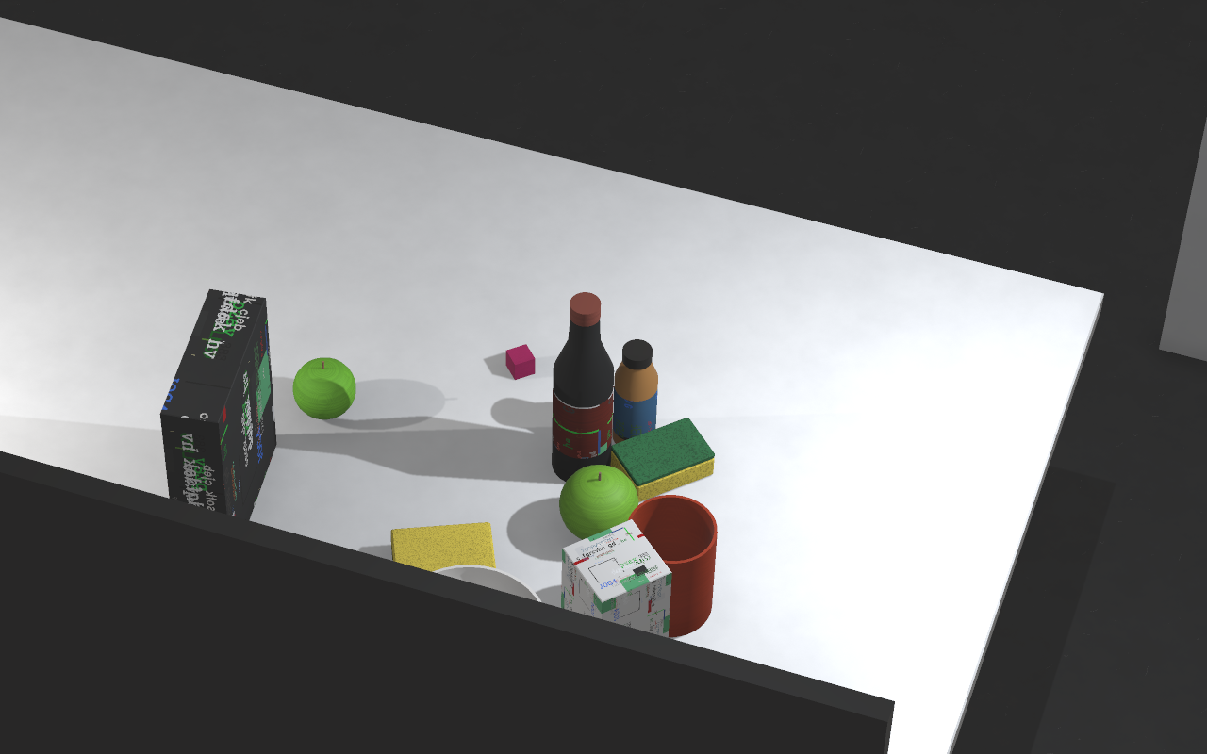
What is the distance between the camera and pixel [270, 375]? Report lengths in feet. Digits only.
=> 10.8
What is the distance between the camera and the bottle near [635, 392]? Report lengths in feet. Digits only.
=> 10.9
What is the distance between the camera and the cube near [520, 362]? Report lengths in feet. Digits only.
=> 11.3
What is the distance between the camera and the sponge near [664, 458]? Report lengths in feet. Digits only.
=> 11.0
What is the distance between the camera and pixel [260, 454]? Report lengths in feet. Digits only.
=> 10.9
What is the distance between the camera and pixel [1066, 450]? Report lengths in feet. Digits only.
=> 15.4
